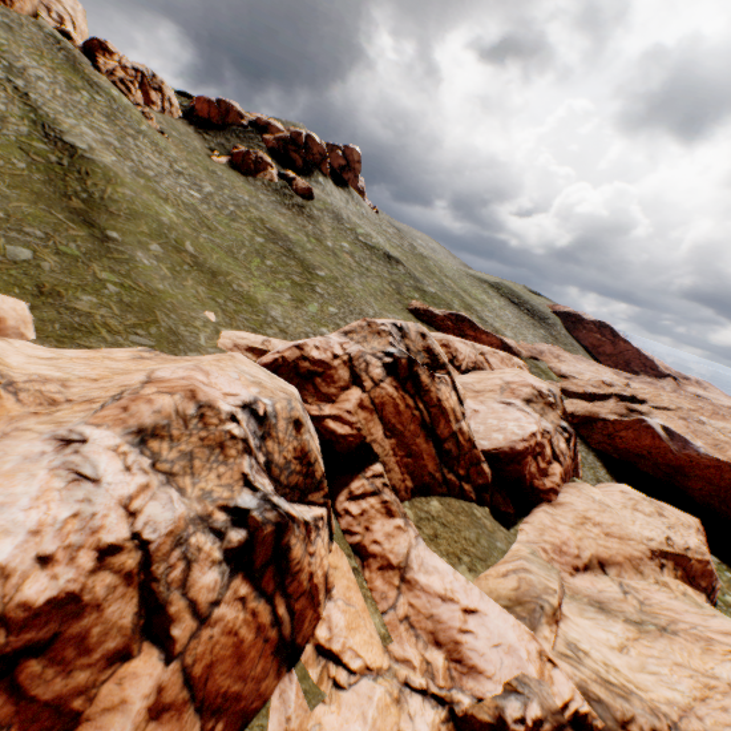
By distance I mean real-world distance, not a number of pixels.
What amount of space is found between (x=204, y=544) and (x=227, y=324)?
20.2 meters

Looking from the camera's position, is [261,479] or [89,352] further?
[89,352]

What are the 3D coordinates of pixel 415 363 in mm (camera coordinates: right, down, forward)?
(3108, -126, 26784)

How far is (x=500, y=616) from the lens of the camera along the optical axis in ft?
60.2

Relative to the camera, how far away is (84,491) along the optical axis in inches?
382

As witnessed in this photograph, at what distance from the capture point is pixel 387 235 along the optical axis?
2925 inches

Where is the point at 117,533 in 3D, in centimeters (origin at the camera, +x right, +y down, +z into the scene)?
(-585, 396, 989)

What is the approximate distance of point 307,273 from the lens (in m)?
43.8

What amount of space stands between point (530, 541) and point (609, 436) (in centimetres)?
2571

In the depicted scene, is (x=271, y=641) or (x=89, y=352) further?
(x=89, y=352)

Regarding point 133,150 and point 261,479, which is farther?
point 133,150

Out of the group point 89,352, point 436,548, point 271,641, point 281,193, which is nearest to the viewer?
point 271,641

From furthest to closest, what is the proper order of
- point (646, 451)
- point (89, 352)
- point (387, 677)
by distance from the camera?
point (646, 451), point (89, 352), point (387, 677)

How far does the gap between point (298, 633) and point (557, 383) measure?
50.3 metres

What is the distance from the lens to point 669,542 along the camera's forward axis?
30192mm

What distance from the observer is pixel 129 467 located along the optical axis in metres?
11.1

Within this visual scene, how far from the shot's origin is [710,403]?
70.2 metres

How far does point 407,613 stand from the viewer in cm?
1780

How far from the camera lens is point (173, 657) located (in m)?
9.69

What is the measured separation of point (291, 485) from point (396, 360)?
12164 millimetres

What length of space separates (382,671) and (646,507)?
2883 centimetres

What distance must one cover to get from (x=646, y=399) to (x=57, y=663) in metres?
63.8

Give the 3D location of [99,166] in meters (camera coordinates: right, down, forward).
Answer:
(-20.41, -15.20, 32.50)
